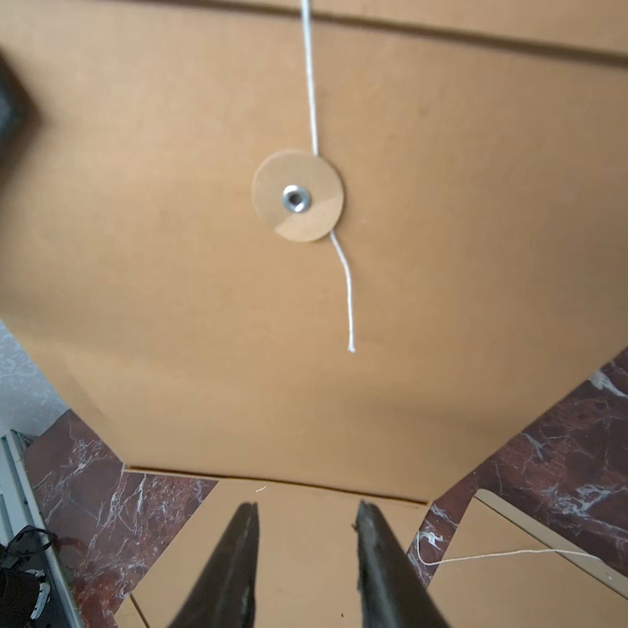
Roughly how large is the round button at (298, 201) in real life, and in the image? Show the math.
Real size ≈ 2.3 cm
Edges: (298, 150), (298, 241)
Apparent size = 241 − 150 = 91 px
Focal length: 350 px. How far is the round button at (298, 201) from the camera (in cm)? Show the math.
Depth = focal length × real size / apparent size = 350 × 2.3 / 91 = 8.8 cm
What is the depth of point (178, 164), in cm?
9.2
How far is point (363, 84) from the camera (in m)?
0.075
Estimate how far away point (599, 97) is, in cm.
7.3
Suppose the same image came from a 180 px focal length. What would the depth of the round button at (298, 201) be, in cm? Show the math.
Depth = focal length × real size / apparent size = 180 × 2.3 / 91 = 4.5 cm
